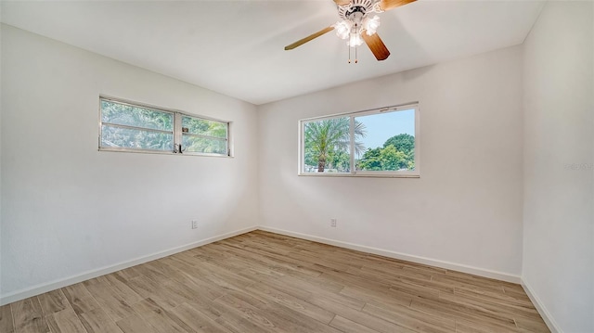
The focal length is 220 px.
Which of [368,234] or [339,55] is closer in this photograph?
[339,55]

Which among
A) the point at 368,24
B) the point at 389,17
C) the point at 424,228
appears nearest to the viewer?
the point at 368,24

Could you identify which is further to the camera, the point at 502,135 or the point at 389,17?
the point at 502,135

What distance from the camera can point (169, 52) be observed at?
2.43 metres

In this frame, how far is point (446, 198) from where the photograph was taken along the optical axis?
2.60 metres

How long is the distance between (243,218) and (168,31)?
9.98 feet

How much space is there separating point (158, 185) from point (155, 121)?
0.87 meters

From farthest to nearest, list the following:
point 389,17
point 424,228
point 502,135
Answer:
point 424,228, point 502,135, point 389,17

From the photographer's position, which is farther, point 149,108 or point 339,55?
point 149,108

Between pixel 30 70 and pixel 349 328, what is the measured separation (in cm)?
360

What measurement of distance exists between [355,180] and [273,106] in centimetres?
211

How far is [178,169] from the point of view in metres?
3.18

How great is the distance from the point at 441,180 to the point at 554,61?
139 cm

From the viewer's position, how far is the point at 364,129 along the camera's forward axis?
3.27 meters

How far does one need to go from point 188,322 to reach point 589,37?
3184 mm

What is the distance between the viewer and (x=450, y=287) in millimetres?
2170

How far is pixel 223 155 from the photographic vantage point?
383 cm

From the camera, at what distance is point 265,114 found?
14.1ft

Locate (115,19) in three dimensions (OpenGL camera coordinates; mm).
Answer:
(-1579, 1277, -1909)

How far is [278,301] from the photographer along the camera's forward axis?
195 cm

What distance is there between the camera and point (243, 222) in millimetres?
4102

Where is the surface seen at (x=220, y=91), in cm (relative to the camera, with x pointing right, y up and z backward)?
(-127, 125, -364)

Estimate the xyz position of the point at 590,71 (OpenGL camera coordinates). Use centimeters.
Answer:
(165, 53, -123)
